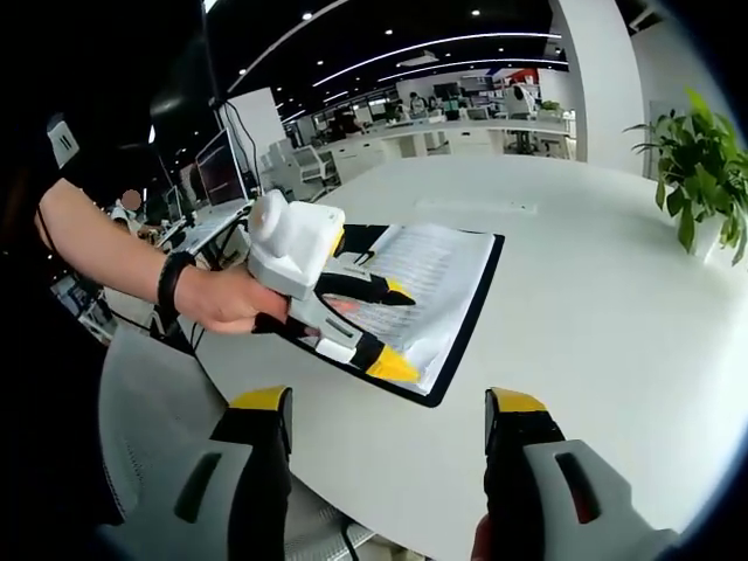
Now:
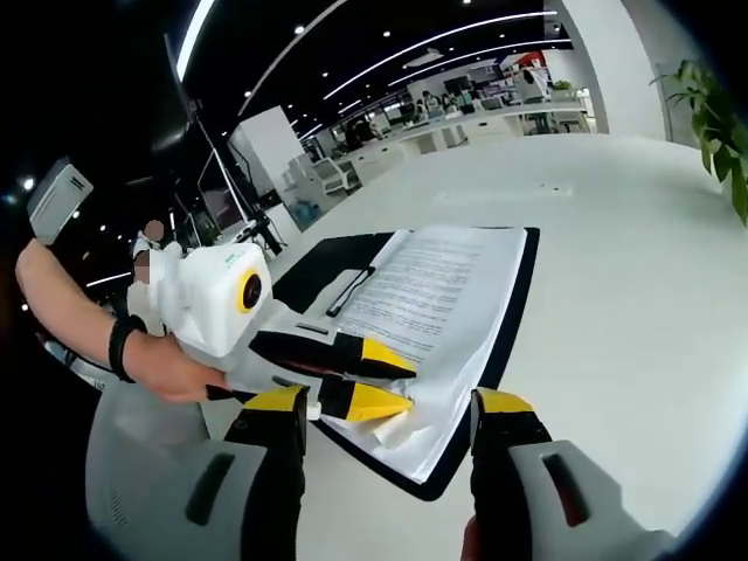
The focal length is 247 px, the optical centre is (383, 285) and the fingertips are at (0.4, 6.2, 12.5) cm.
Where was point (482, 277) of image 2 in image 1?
[459, 266]
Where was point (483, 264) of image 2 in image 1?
[460, 257]
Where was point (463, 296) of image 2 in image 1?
[445, 277]
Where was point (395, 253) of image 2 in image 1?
[392, 241]
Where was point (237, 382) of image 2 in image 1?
[304, 311]
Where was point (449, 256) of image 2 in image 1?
[435, 248]
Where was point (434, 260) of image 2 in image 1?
[423, 249]
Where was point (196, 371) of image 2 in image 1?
[265, 298]
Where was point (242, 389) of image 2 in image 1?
[303, 319]
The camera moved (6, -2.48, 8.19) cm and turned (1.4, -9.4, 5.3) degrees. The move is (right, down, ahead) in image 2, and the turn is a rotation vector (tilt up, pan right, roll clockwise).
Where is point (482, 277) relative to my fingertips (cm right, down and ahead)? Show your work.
Match in image 1: (459, 266)
Lens distortion: too large to triangulate
Estimated depth ≈ 24.7 cm
Right of the camera ≈ 10.4 cm
Down from the camera ≈ -0.8 cm
Offset = (right, down, depth) - fingertips = (10.4, -0.8, 24.7) - (0.4, 6.2, 12.5) = (10.0, -7.0, 12.2) cm
Would closing now pinch that exact spot? no
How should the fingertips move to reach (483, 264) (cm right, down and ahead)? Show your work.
Match in image 1: (460, 257)
Lens distortion: too large to triangulate
Estimated depth ≈ 26.2 cm
Right of the camera ≈ 11.2 cm
Down from the camera ≈ -2.3 cm
Offset = (right, down, depth) - fingertips = (11.2, -2.3, 26.2) - (0.4, 6.2, 12.5) = (10.8, -8.5, 13.7) cm
Would closing now pinch that exact spot? no
